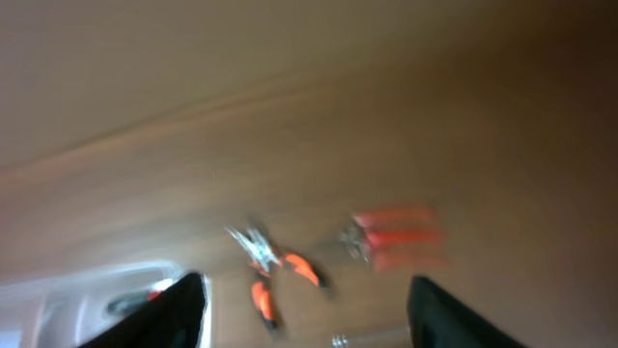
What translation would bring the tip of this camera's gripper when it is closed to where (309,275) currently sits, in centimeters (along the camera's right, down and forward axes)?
(0.5, 10.4, 33.1)

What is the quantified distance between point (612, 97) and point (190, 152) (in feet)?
2.081

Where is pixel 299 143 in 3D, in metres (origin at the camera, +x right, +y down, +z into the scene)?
(-0.010, -0.047, 0.504)

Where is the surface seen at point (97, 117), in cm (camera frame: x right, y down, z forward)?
(-35.8, -9.5, 53.2)

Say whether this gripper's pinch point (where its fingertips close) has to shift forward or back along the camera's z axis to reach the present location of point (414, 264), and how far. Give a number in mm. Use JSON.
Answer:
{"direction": "forward", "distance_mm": 308}

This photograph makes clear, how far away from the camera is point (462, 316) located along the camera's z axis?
66mm

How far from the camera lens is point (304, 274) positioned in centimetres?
42.8

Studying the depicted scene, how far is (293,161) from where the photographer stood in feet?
1.621

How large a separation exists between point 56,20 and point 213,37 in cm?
18.0

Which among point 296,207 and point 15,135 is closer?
point 296,207

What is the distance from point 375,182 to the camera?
45.4 centimetres

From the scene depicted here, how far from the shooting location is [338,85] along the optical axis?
0.528 metres

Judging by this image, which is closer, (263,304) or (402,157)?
(263,304)

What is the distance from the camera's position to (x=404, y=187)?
44.3cm

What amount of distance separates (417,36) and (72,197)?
2.170ft

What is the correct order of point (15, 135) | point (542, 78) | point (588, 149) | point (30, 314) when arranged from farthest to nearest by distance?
point (15, 135) > point (30, 314) > point (542, 78) > point (588, 149)

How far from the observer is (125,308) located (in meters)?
0.465

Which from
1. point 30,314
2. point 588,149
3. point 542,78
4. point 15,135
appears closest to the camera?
point 588,149

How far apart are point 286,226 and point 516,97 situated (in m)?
0.386

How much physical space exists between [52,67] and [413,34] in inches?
20.75

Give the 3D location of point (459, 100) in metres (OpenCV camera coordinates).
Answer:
(0.232, -0.110, 0.473)

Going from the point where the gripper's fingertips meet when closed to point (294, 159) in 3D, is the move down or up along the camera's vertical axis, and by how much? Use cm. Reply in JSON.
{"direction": "up", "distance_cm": 5.7}

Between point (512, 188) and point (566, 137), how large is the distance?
0.105 meters

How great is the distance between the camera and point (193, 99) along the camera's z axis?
1.779 feet

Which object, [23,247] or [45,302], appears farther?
[23,247]

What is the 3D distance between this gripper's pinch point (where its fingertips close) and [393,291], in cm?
34.1

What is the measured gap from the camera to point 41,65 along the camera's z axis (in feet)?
1.367
